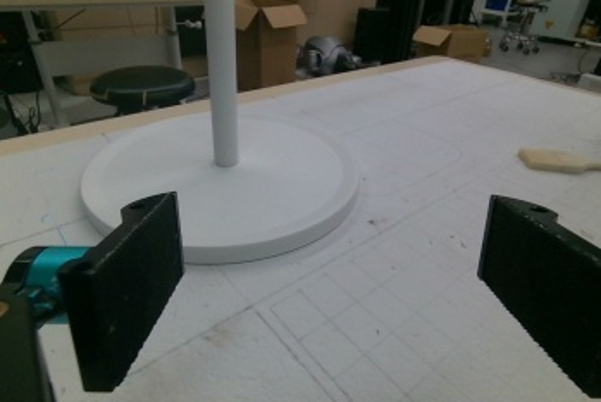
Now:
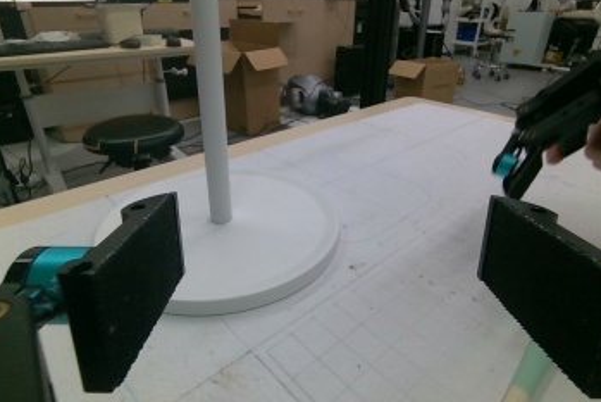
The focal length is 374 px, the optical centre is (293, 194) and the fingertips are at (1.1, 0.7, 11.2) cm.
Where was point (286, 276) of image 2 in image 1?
[296, 227]
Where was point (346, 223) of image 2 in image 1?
[367, 175]
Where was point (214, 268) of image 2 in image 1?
[214, 213]
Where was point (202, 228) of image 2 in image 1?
[204, 170]
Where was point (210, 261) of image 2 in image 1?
[211, 205]
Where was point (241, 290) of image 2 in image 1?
[244, 239]
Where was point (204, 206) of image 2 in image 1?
[207, 148]
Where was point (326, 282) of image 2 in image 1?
[341, 236]
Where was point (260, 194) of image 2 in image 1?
[272, 139]
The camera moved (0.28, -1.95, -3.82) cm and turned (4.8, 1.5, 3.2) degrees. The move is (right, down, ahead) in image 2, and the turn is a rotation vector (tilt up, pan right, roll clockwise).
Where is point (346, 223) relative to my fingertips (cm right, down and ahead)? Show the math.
Same point in image 1: (367, 175)
Lens distortion: small
Corrected for the turn = (367, 175) rotated by (-4.8, -1.5, -3.2) degrees = (356, 203)
Disparity in y = 203 − 223 = -20 px
Pixels from centre = 203 − 194 = 9 px
Depth = (focal length × move down − pixels from centre × move ahead) ÷ disparity = (374 × (-1.95) − 9 × (-3.82)) ÷ (-20) = (-729.3 − (-34.38)) ÷ (-20) = -694.92 ÷ (-20) = 34.7 cm
Right of the camera = (x − centre x) × depth ÷ focal length = (346 − 293) × 34.7 ÷ 374 = 4.9 cm
Down from the camera = (y − centre y) × depth ÷ focal length = (223 − 194) × 34.7 ÷ 374 = 2.7 cm
Offset = (right, down, depth) − fingertips = (4.9, 2.7, 34.7) − (1.1, 0.7, 11.2) = (3.8, 2.0, 23.5) cm
If I closed now, would that point be between the fingertips? no
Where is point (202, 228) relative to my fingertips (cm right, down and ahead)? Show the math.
Same point in image 1: (204, 170)
Lens distortion: small
Corrected for the turn = (204, 170) rotated by (-4.8, -1.5, -3.2) degrees = (193, 207)
Disparity in y = 207 − 228 = -21 px
Pixels from centre = 207 − 194 = 13 px
Depth = (focal length × move down − pixels from centre × move ahead) ÷ disparity = (374 × (-1.95) − 13 × (-3.82)) ÷ (-21) = (-729.3 − (-49.66)) ÷ (-21) = -679.64 ÷ (-21) = 32.4 cm
Right of the camera = (x − centre x) × depth ÷ focal length = (202 − 293) × 32.4 ÷ 374 = -7.9 cm
Down from the camera = (y − centre y) × depth ÷ focal length = (228 − 194) × 32.4 ÷ 374 = 2.9 cm
Offset = (right, down, depth) − fingertips = (-7.9, 2.9, 32.4) − (1.1, 0.7, 11.2) = (-9.0, 2.2, 21.2) cm
If I closed now, would that point be between the fingertips? no
